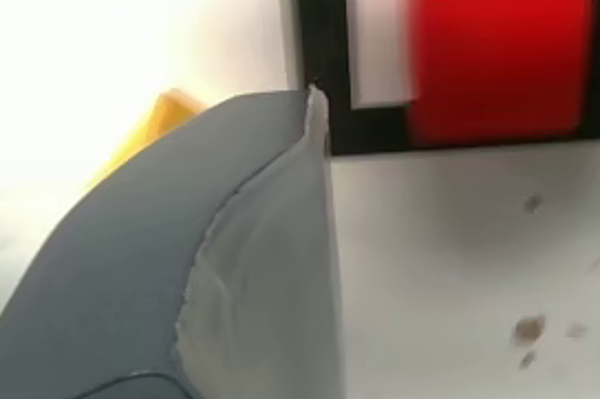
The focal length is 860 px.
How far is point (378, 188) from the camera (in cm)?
27.2
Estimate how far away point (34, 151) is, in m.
0.263
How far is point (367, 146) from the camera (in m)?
0.264
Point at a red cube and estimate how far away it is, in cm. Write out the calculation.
Location: (495, 1)
Opposite edges: (409, 40), (589, 30)
Apparent span = sqrt((589 - 409)^2 + (40 - 30)^2) = 180 px
Actual span: about 4.2 cm
Distance = focal length * actual span / apparent span = 860 * 4.2 / 180 = 20.1 cm
